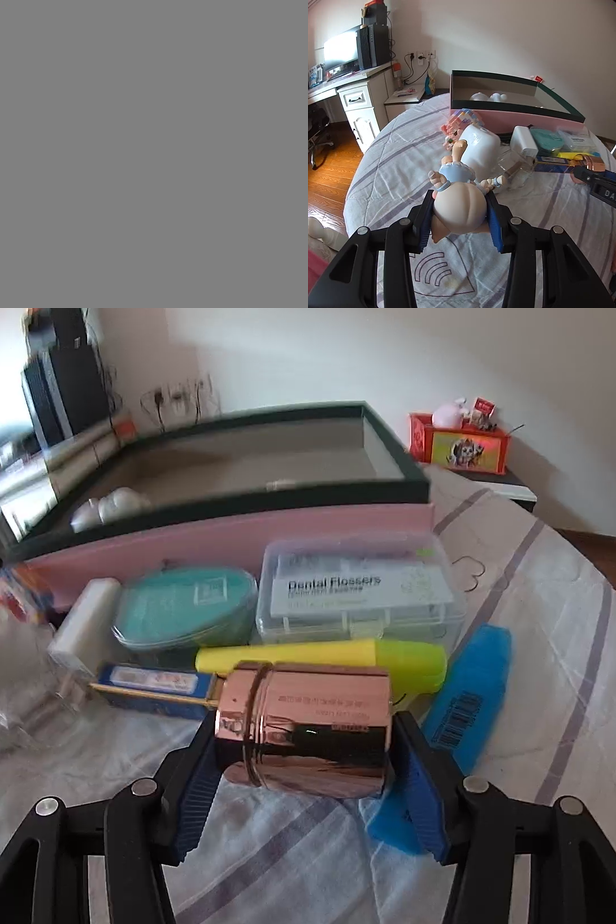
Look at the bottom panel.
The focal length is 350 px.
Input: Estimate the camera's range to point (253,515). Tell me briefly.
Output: The camera is separated from point (253,515) by 168 mm.
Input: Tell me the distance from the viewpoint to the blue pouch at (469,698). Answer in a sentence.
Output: From the lens, the blue pouch at (469,698) is about 119 mm away.
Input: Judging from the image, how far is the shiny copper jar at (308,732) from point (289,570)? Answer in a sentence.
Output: The estimated distance from point (289,570) to the shiny copper jar at (308,732) is 85 mm.
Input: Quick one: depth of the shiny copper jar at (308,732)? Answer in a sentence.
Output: From where the picture was taken, the shiny copper jar at (308,732) is about 92 mm away.
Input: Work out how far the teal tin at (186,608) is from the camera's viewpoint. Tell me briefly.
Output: The teal tin at (186,608) sits 154 mm from the camera.
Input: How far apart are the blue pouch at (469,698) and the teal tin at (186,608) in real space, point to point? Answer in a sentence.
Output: The blue pouch at (469,698) and the teal tin at (186,608) are 127 mm apart.
